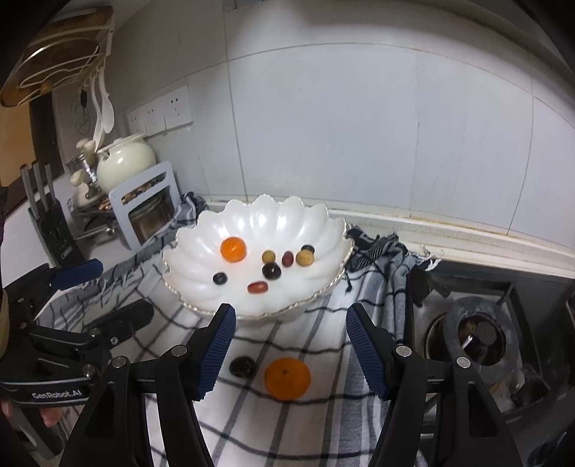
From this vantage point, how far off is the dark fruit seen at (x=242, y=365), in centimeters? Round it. 21 centimeters.
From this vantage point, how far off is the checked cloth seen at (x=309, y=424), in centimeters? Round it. 17 centimeters.
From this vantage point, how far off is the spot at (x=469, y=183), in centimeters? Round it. 29 centimeters.
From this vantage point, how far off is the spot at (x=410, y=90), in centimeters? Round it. 24 centimeters.
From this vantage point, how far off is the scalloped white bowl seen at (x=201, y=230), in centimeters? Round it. 38 centimeters.
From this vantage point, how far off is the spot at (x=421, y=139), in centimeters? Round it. 29 centimeters.
